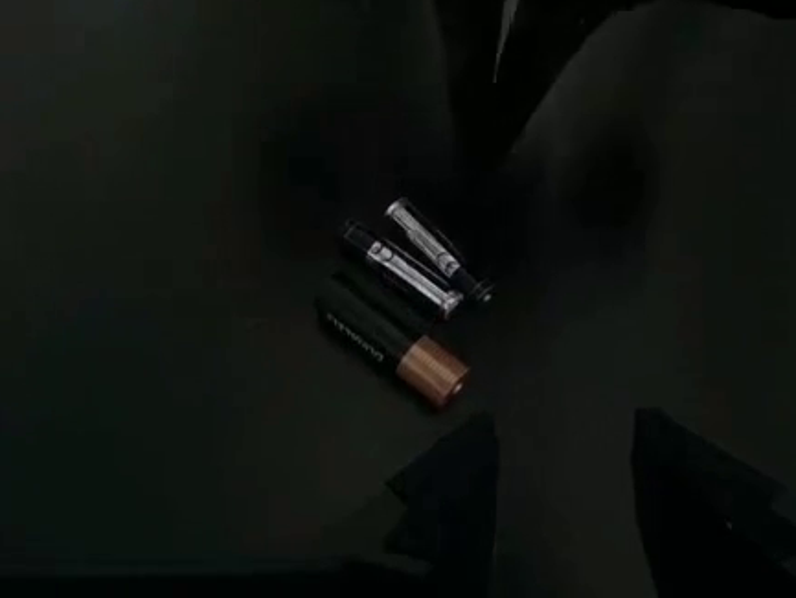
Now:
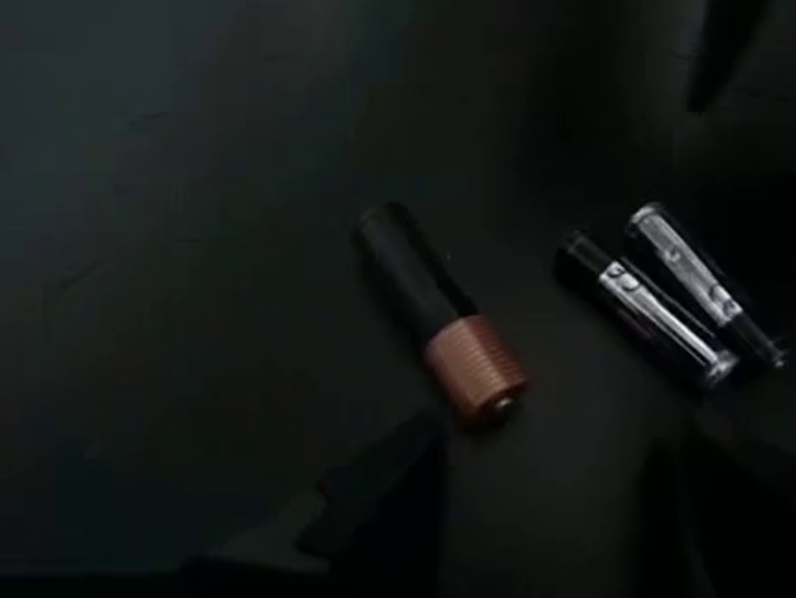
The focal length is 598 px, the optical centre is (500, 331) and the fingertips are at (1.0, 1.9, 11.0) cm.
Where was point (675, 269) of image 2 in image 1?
[416, 243]
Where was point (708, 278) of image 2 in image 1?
[438, 248]
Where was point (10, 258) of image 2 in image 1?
out of view
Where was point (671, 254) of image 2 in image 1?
[413, 233]
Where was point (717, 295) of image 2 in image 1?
[443, 259]
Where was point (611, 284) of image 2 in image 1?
[374, 257]
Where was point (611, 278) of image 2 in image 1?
[374, 253]
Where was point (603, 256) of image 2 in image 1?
[369, 238]
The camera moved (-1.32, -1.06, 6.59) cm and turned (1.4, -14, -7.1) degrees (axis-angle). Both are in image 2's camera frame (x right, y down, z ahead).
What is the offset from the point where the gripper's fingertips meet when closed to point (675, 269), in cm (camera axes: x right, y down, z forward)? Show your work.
In image 1: (416, 243)
Lens distortion: small
Corrected for the turn = (416, 243) rotated by (-1.4, 14, 7.1) degrees = (573, 257)
Parallax in x = 573 - 675 = -102 px
Pixels from centre = 573 - 500 = 73 px
Depth = (focal length × move right - pixels from centre × move ahead) / parallax = (598 × (-1.32) - 73 × 6.59) / (-102) = (-789.36 - 481.07) / (-102) = -1270.43 / (-102) = 12.5 cm
Right of the camera = (x - centre x) × depth / focal length = (675 - 500) × 12.5 / 598 = 3.7 cm
Down from the camera = (y - centre y) × depth / focal length = (269 - 331) × 12.5 / 598 = -1.3 cm
From the fingertips = (right, down, depth) - fingertips = (3.7, -1.3, 12.5) - (1.0, 1.9, 11.0) = (2.7, -3.2, 1.5) cm
Between the fingers? no
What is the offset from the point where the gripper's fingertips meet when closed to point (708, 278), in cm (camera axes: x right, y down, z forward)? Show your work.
In image 1: (438, 248)
Lens distortion: small
Corrected for the turn = (438, 248) rotated by (-1.4, 14, 7.1) degrees = (594, 264)
Parallax in x = 594 - 708 = -114 px
Pixels from centre = 594 - 500 = 94 px
Depth = (focal length × move right - pixels from centre × move ahead) / parallax = (598 × (-1.32) - 94 × 6.59) / (-114) = (-789.36 - 619.46) / (-114) = -1408.82 / (-114) = 12.4 cm
Right of the camera = (x - centre x) × depth / focal length = (708 - 500) × 12.4 / 598 = 4.3 cm
Down from the camera = (y - centre y) × depth / focal length = (278 - 331) × 12.4 / 598 = -1.1 cm
From the fingertips = (right, down, depth) - fingertips = (4.3, -1.1, 12.4) - (1.0, 1.9, 11.0) = (3.3, -3.0, 1.4) cm
Between the fingers? no
